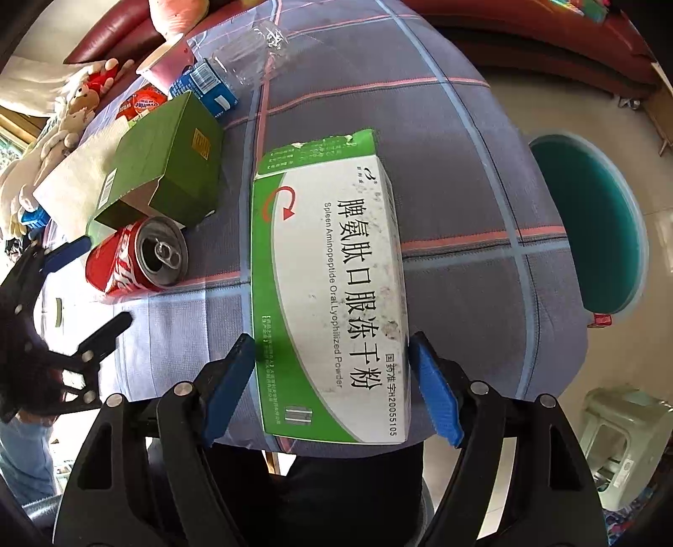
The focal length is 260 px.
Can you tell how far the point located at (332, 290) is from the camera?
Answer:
It's 11.2 centimetres away.
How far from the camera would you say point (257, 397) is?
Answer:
14.7 centimetres or so.
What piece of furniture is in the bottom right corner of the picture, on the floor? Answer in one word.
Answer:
Stool
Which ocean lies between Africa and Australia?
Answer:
The Indian Ocean
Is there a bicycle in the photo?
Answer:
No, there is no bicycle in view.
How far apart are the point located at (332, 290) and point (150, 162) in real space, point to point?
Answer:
Somewhere around 15.0 centimetres.
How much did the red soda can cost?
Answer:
Can't tell from the photo.
